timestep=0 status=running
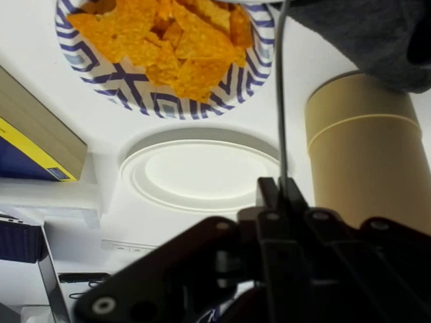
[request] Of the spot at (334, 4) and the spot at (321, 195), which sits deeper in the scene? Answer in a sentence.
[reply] My answer is the spot at (321, 195).
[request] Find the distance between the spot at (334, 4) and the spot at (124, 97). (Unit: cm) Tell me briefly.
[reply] 17.1 centimeters
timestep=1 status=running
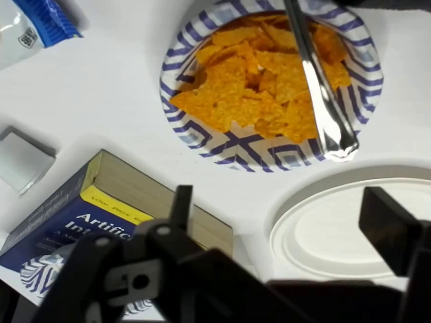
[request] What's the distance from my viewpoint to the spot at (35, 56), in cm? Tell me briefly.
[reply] 27.2 centimeters.
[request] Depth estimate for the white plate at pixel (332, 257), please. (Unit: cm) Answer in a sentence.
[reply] It's about 47.1 centimeters away.
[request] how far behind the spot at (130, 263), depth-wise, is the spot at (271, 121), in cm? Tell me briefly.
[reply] Roughly 16.9 centimeters farther from the camera.
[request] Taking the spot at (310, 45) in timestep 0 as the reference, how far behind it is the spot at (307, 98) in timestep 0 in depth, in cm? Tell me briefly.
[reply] 5.6 centimeters.
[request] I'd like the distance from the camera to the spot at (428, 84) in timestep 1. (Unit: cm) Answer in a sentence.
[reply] The camera is 27.4 centimeters from the spot at (428, 84) in timestep 1.
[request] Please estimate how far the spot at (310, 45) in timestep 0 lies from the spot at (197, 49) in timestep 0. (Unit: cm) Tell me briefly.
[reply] roughly 9.2 centimeters
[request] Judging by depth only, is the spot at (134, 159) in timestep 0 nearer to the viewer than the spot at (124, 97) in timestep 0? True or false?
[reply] False
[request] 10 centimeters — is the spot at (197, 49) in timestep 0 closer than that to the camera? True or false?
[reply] False
